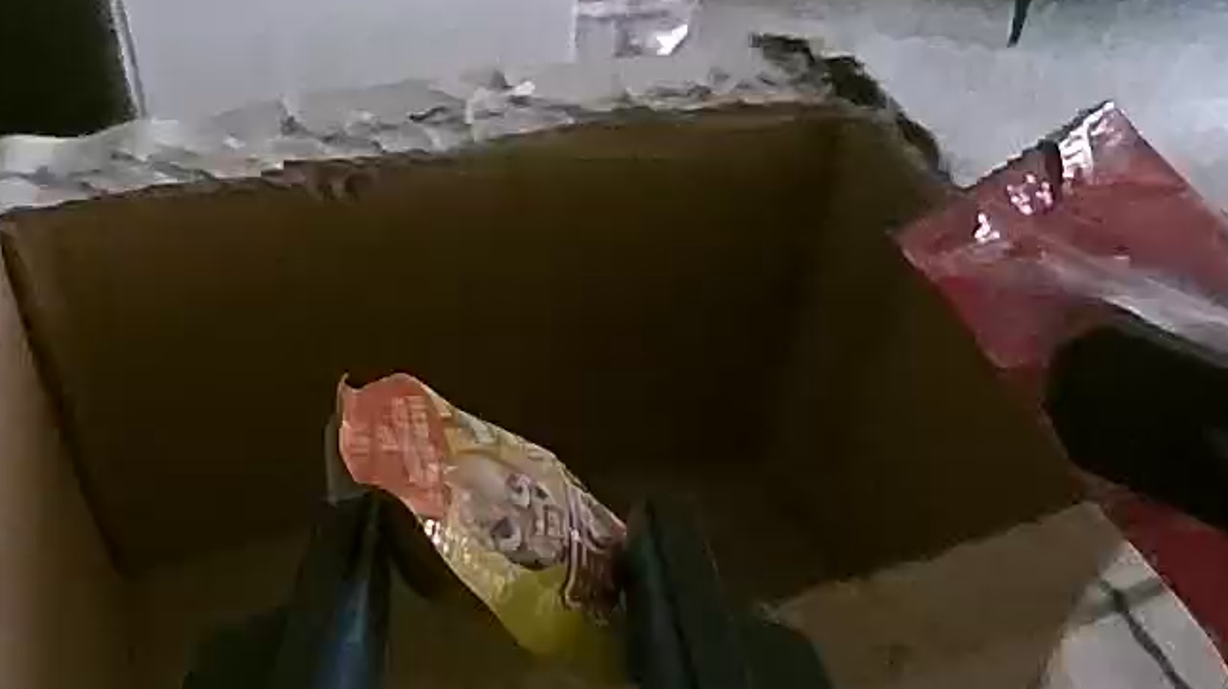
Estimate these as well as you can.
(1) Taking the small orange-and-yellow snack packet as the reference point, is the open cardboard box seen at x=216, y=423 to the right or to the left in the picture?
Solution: Left
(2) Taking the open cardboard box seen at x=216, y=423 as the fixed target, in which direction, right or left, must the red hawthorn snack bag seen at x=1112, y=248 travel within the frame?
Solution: Left
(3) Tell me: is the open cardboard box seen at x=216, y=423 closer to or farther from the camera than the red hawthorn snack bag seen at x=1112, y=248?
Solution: Farther
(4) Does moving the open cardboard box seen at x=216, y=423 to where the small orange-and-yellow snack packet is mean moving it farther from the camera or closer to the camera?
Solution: Closer
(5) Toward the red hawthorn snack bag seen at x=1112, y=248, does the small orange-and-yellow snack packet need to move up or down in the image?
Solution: Up
